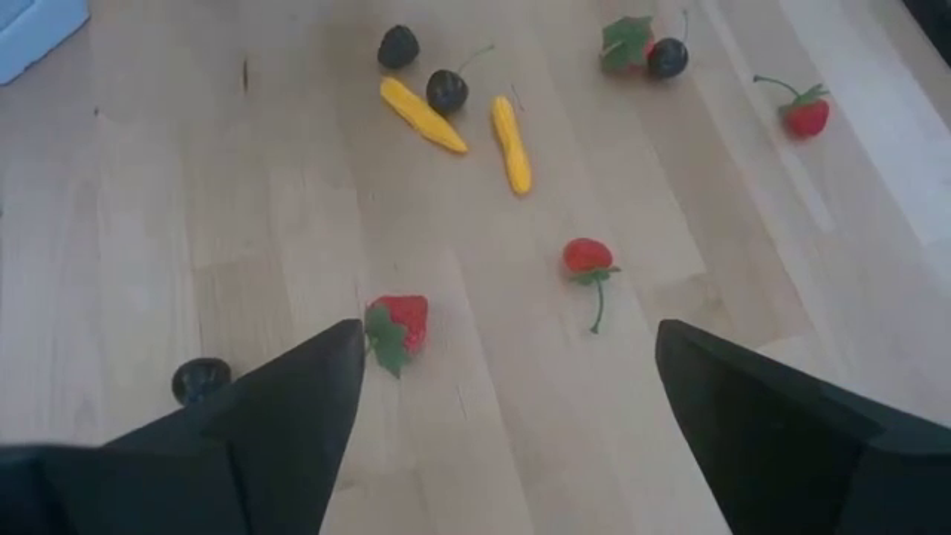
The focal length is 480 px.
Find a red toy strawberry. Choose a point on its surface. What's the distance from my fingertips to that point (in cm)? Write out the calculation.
Where the fingertips would meet: pixel (522, 346), depth ~ 10.9 cm
Red toy strawberry: pixel (394, 318), depth ~ 22.9 cm
Ahead = object depth - fingertip depth = 22.9 - 10.9 = 12.0 cm
Right of the fingertips ~ -4.9 cm
Down from the fingertips ~ 0.7 cm
Total distance = sqrt(ahead**2 + right**2 + down**2) = sqrt(12.0**2 + (-4.9)**2 + 0.7**2) = 13.0 cm
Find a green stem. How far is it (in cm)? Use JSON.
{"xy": [758, 79], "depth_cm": 32.9}
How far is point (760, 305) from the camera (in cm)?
27.8
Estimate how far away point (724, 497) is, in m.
0.08
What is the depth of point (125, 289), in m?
0.26
